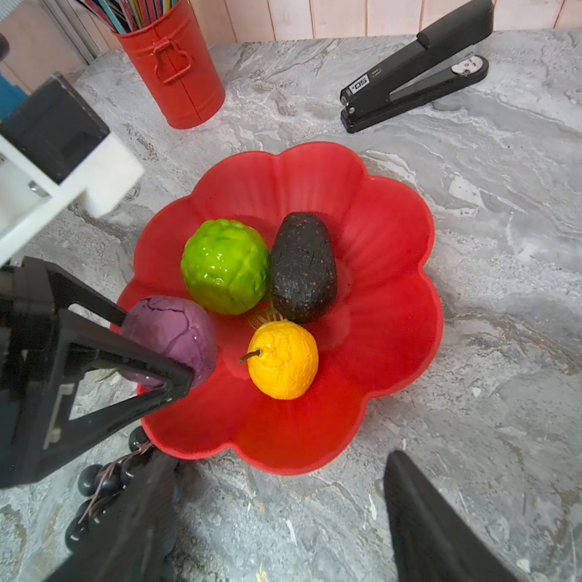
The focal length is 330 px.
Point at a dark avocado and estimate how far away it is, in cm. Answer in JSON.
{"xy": [304, 287], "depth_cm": 22.9}
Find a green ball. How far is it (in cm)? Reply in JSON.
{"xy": [227, 257], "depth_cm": 24.2}
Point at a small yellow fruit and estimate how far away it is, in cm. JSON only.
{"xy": [282, 356], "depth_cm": 21.0}
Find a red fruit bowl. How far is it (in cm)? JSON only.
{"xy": [379, 334], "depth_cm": 23.2}
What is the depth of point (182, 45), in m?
0.369
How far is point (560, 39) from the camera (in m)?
0.330
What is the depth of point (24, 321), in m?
0.125
